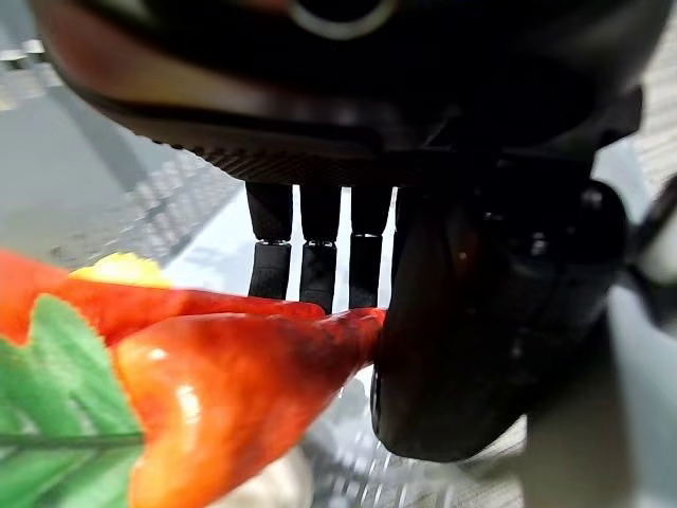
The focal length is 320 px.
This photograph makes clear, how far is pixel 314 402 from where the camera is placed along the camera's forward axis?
0.238 ft

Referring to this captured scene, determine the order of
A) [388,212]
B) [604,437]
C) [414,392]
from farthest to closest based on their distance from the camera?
[388,212] > [414,392] > [604,437]

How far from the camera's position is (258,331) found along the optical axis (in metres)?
0.066

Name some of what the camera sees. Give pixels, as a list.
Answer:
- orange carrot (213, 393)

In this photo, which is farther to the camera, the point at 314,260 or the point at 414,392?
the point at 314,260

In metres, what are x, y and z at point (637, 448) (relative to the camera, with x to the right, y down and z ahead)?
(0.041, 0.027, 0.047)

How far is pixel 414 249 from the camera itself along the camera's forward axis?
60 millimetres

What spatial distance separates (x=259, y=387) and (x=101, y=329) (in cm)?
3.2

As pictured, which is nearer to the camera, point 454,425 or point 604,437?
point 604,437

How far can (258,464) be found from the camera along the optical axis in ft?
0.207

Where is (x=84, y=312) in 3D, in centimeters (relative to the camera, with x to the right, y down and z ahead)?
(-5.2, 0.9, 6.1)

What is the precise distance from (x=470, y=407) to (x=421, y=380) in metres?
0.011

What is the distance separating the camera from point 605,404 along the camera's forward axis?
0.167 feet

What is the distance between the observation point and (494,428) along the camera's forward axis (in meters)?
0.071

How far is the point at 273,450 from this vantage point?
2.58 inches

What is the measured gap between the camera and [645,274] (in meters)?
0.063
